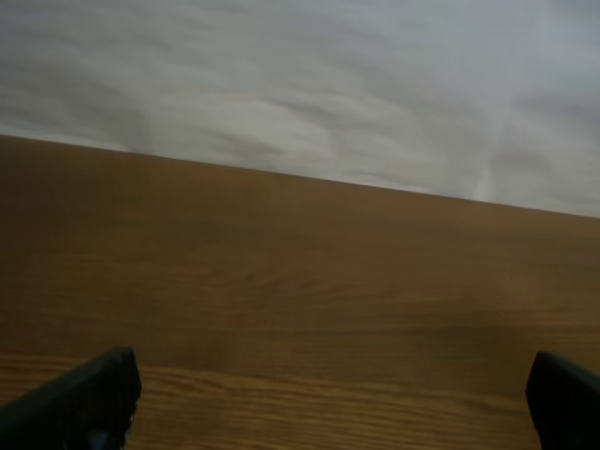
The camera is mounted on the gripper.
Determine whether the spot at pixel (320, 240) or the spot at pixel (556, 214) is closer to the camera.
the spot at pixel (320, 240)
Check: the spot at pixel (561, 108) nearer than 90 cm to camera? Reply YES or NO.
YES
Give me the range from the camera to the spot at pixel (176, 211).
51.2 cm or so.
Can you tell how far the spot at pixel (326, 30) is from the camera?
Close to 54.0 cm.
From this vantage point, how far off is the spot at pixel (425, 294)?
The camera is 42.3 cm from the spot at pixel (425, 294).
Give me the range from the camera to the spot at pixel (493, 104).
The camera is 57.3 cm from the spot at pixel (493, 104).
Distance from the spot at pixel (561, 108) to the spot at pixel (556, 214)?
Roughly 17.9 cm.
